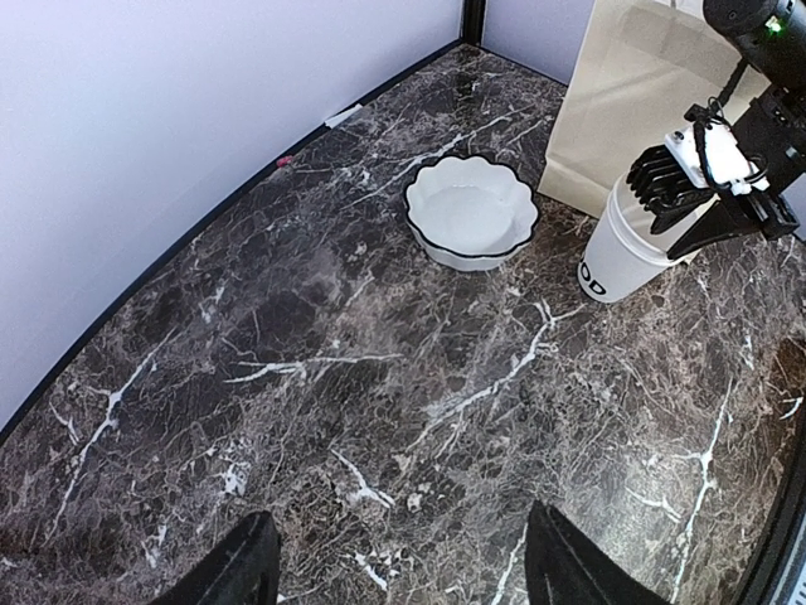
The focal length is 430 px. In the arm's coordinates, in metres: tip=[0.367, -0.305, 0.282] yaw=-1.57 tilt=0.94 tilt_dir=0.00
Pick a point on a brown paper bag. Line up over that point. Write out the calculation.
Brown paper bag: at (652, 59)
Spot straight below the gripper: (405, 530)
Offset right in the picture: about 0.217 m
Offset up in the picture: about 0.311 m
Picture right, in the arm's axes = (cos(yaw), sin(yaw)) = (cos(-1.57), sin(-1.57)) = (0.001, -1.000)
Picture up, in the arm's axes = (-sin(yaw), cos(yaw)) = (1.000, 0.001)
Move = offset right * picture right + offset up * picture up = 0.217 * (0.001, -1.000) + 0.311 * (1.000, 0.001) = (0.311, -0.217) m
New position = tip + move = (0.367, -0.305) + (0.311, -0.217) = (0.678, -0.522) m
Length of the move = sqrt(0.311^2 + (-0.217)^2) = 0.379 m
Lined up already (within 0.02 m)? 0.379 >= 0.02, so no
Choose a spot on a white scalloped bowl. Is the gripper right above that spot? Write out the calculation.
White scalloped bowl: at (471, 214)
Spot straight below the gripper: (405, 530)
Offset right in the picture: about 0.080 m
Offset up in the picture: about 0.312 m
Picture right, in the arm's axes = (cos(yaw), sin(yaw)) = (cos(-1.57), sin(-1.57)) = (0.001, -1.000)
Picture up, in the arm's axes = (-sin(yaw), cos(yaw)) = (1.000, 0.001)
Move = offset right * picture right + offset up * picture up = 0.080 * (0.001, -1.000) + 0.312 * (1.000, 0.001) = (0.312, -0.080) m
New position = tip + move = (0.367, -0.305) + (0.312, -0.080) = (0.679, -0.385) m
Length of the move = sqrt(0.312^2 + (-0.080)^2) = 0.322 m
Lined up (within 0.02 m)? 0.322 >= 0.02, so no
